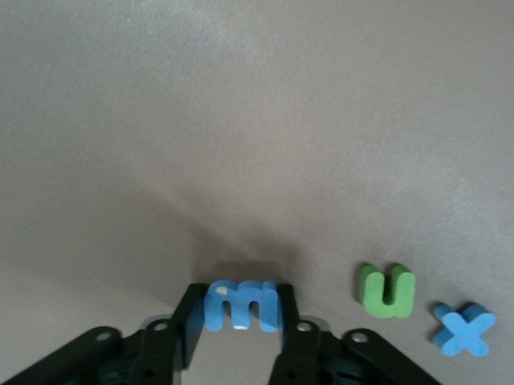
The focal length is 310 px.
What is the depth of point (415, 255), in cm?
14.8
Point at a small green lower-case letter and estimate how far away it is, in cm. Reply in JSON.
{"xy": [397, 304], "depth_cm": 14.7}
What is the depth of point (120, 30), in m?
0.133
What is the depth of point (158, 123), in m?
0.140
